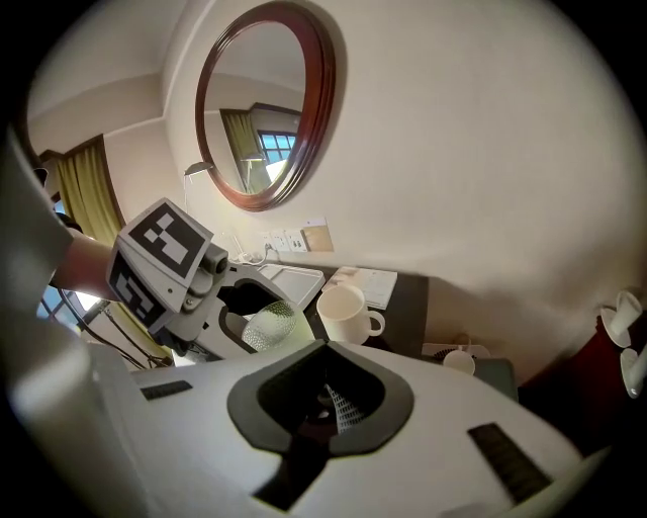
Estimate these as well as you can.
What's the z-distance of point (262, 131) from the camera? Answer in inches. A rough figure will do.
approx. 14 in

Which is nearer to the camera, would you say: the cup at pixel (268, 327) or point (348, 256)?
the cup at pixel (268, 327)

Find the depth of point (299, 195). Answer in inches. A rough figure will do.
approx. 18 in

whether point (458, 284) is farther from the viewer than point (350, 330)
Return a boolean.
true

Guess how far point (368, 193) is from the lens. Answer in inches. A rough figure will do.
approx. 13 in

